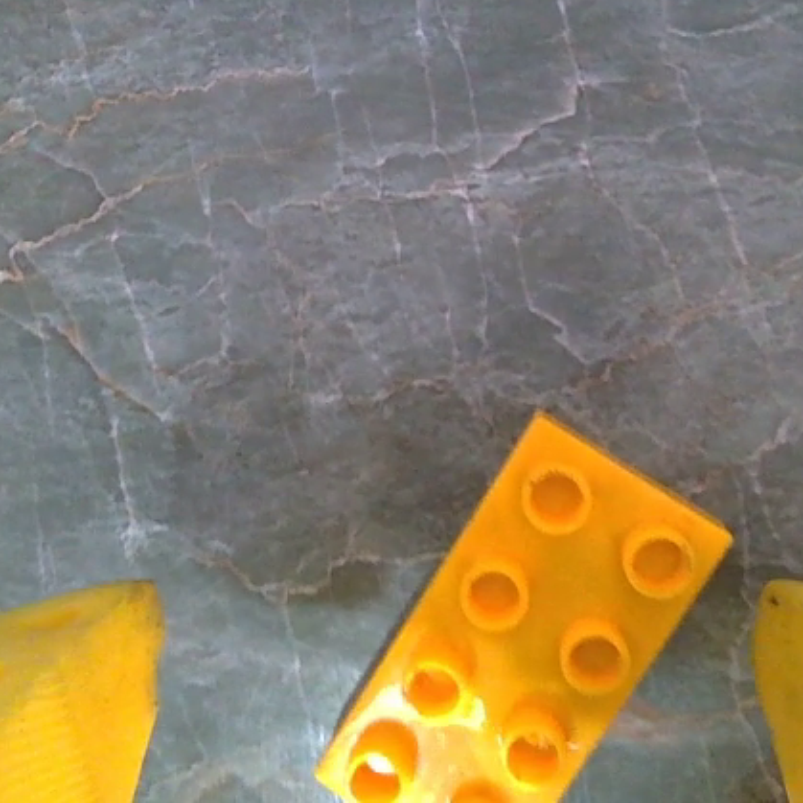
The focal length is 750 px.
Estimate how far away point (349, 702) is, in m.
0.12
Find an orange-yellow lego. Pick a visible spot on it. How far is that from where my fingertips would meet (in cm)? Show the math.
Where the fingertips would meet: at (459, 618), depth ~ 9.3 cm
Orange-yellow lego: at (583, 562), depth ~ 10.3 cm
Ahead = object depth - fingertip depth = 10.3 - 9.3 = 1.0 cm
Right of the fingertips ~ 1.7 cm
Down from the fingertips ~ -0.4 cm
Total distance = sqrt(ahead**2 + right**2 + down**2) = sqrt(1.0**2 + 1.7**2 + (-0.4)**2) = 2.0 cm
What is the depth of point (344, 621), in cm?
11.8
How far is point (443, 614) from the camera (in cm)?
10.6
